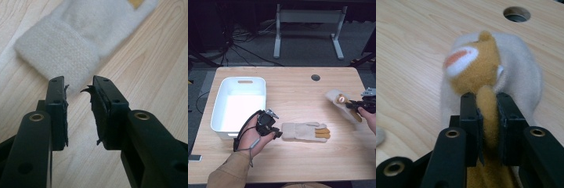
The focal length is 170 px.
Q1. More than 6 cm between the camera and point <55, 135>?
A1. yes

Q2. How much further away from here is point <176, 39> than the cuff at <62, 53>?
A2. about 7.9 cm

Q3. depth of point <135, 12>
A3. about 22.8 cm

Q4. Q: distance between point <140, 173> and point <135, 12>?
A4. about 21.1 cm

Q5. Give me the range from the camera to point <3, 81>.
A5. about 14.9 cm

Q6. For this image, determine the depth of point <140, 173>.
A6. about 7.0 cm

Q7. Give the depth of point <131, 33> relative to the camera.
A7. about 21.7 cm

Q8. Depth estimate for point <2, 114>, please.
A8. about 14.2 cm

